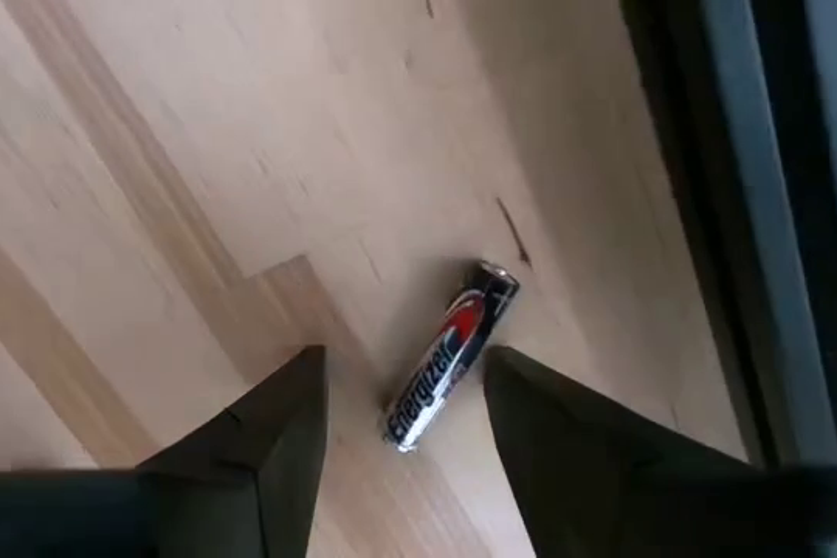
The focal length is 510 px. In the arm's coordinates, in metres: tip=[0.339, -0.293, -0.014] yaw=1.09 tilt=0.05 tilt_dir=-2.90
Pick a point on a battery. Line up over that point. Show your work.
Battery: pixel (490, 287)
Spot straight below the gripper: (416, 366)
Gap right in the picture ≈ 0.011 m
Gap up in the picture ≈ 0.024 m
Picture right, in the arm's axes = (cos(yaw), sin(yaw)) = (cos(1.09), sin(1.09)) = (0.462, 0.887)
Picture up, in the arm's axes = (-sin(yaw), cos(yaw)) = (-0.887, 0.462)
Move = gap right × picture right + gap up × picture up = 0.011 × (0.462, 0.887) + 0.024 × (-0.887, 0.462) = (-0.016, 0.021) m
Goal = tip + move = (0.339, -0.293) + (-0.016, 0.021) = (0.323, -0.272) m
Distance to move = √((-0.016)² + 0.021²) = 0.026 m
Already lined up (within 0.02 m)? 0.026 ≥ 0.02, so no
